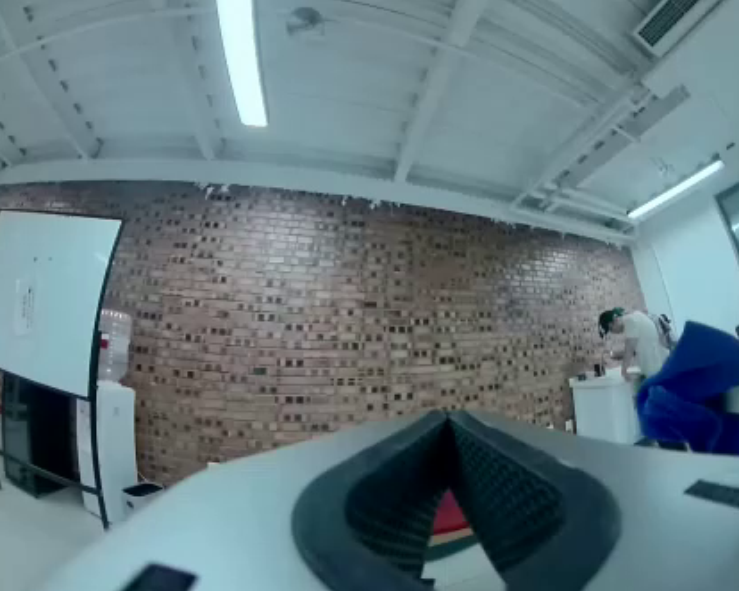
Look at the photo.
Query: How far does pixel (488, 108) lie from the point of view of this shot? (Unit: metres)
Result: Its depth is about 1.92m.
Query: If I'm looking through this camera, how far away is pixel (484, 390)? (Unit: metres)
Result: Approximately 2.22m.
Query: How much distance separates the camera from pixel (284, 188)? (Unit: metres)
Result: The depth is 2.53m.
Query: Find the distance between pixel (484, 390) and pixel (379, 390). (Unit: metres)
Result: 0.94m
